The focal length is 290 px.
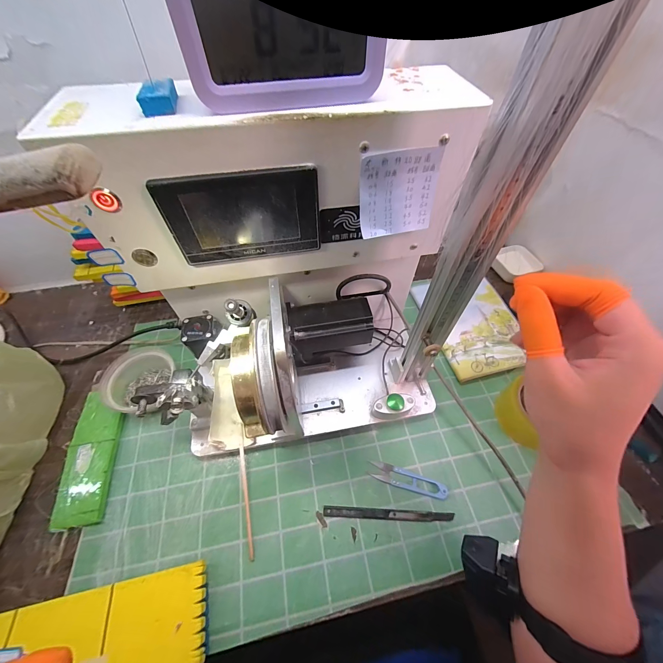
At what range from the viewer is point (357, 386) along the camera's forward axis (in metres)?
0.441

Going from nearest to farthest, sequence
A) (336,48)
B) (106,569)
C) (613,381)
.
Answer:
(613,381), (336,48), (106,569)

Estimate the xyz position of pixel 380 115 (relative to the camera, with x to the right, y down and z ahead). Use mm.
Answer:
(38, -168, 224)

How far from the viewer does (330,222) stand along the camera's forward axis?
28.9 cm

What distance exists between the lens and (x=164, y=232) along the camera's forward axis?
269mm

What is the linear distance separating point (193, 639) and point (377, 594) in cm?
19.2

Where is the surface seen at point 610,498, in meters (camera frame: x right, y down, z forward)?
(0.197, 0.117, 0.202)

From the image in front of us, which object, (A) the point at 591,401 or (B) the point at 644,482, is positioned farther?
(B) the point at 644,482

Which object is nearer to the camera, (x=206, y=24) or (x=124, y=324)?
(x=206, y=24)

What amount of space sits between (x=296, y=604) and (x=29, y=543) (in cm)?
33.8

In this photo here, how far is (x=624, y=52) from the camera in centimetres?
40.1

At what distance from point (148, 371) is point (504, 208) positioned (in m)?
0.525

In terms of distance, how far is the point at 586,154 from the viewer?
0.469 meters

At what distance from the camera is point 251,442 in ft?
1.282

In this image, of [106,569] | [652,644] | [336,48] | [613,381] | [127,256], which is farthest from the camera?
[652,644]

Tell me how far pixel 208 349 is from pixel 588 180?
0.632 meters

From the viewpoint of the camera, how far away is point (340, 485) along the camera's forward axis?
38.3 cm

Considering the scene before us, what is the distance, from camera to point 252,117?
0.212m

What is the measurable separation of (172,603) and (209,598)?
0.039 meters

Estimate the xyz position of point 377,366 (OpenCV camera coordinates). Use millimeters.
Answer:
(73, 55, 457)

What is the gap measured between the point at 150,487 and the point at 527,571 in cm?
43.1

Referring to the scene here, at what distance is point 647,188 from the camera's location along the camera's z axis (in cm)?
39.8

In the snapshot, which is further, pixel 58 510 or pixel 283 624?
pixel 58 510
